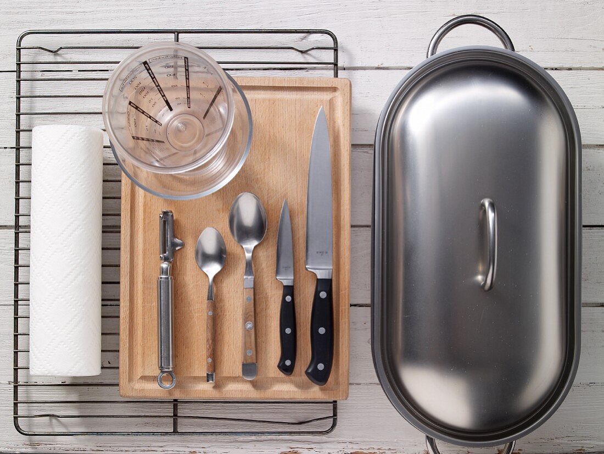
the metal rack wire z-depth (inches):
26
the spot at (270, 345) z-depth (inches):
26
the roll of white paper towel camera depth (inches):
24
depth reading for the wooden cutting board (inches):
25
